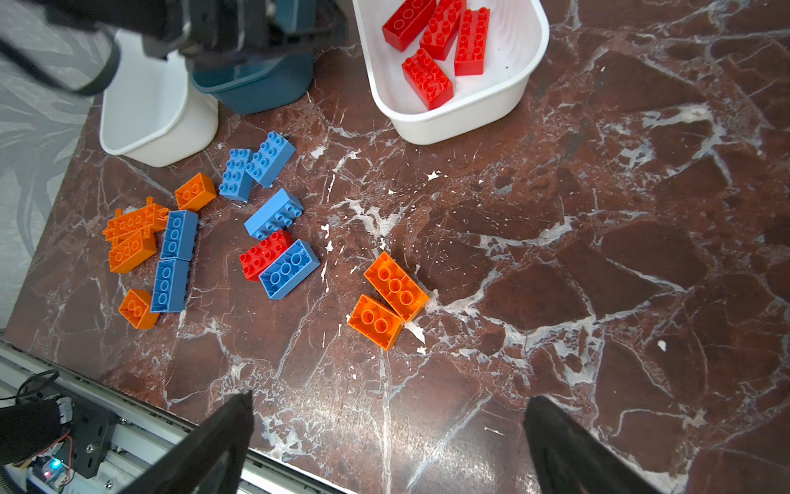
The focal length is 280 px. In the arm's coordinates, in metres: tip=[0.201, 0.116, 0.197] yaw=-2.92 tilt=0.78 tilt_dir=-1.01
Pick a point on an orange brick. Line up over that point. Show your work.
Orange brick: at (374, 320)
Where the gripper would land: (442, 355)
Offset right in the image ≈ -0.062 m
Offset up in the image ≈ 0.031 m
Image right, in the arm's axes = (cos(yaw), sin(yaw)) = (cos(-2.92), sin(-2.92)) = (-0.976, -0.220)
Image up, in the arm's axes = (-sin(yaw), cos(yaw)) = (0.220, -0.976)
Move = offset right · image right + offset up · image up = -0.062 · (-0.976, -0.220) + 0.031 · (0.220, -0.976) = (0.067, -0.017) m
New position = tip + move = (0.201, 0.116) + (0.067, -0.017) = (0.268, 0.099) m
Length of the move = √(0.067² + (-0.017)²) = 0.069 m
Lined up before the move (within 0.02 m)? 0.069 ≥ 0.02, so no
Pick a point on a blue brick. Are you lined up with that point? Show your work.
Blue brick: at (297, 263)
Where the gripper would land: (442, 355)
Offset right in the image ≈ -0.155 m
Offset up in the image ≈ 0.092 m
Image right, in the arm's axes = (cos(yaw), sin(yaw)) = (cos(-2.92), sin(-2.92)) = (-0.976, -0.220)
Image up, in the arm's axes = (-sin(yaw), cos(yaw)) = (0.220, -0.976)
Move = offset right · image right + offset up · image up = -0.155 · (-0.976, -0.220) + 0.092 · (0.220, -0.976) = (0.172, -0.056) m
New position = tip + move = (0.201, 0.116) + (0.172, -0.056) = (0.373, 0.060) m
Length of the move = √(0.172² + (-0.056)²) = 0.181 m
Lined up (within 0.02 m)? 0.181 ≥ 0.02, so no
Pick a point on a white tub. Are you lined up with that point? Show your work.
White tub: at (489, 95)
Where the gripper would land: (442, 355)
Offset right in the image ≈ 0.060 m
Offset up in the image ≈ 0.209 m
Image right, in the arm's axes = (cos(yaw), sin(yaw)) = (cos(-2.92), sin(-2.92)) = (-0.976, -0.220)
Image up, in the arm's axes = (-sin(yaw), cos(yaw)) = (0.220, -0.976)
Move = offset right · image right + offset up · image up = 0.060 · (-0.976, -0.220) + 0.209 · (0.220, -0.976) = (-0.013, -0.217) m
New position = tip + move = (0.201, 0.116) + (-0.013, -0.217) = (0.188, -0.101) m
Length of the move = √((-0.013)² + (-0.217)²) = 0.217 m
Lined up (within 0.02 m)? 0.217 ≥ 0.02, so no
